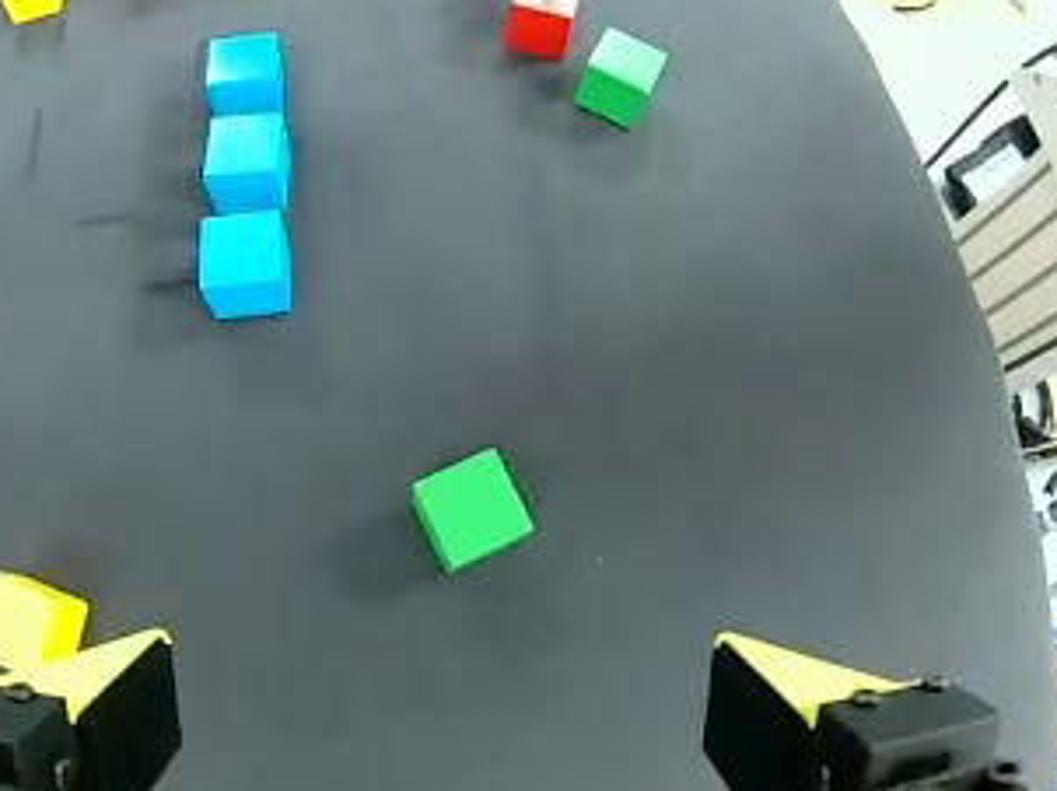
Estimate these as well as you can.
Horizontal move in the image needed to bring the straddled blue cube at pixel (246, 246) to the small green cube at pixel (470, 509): right.
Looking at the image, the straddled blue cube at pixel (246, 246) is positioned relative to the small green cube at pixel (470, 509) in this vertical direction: up.
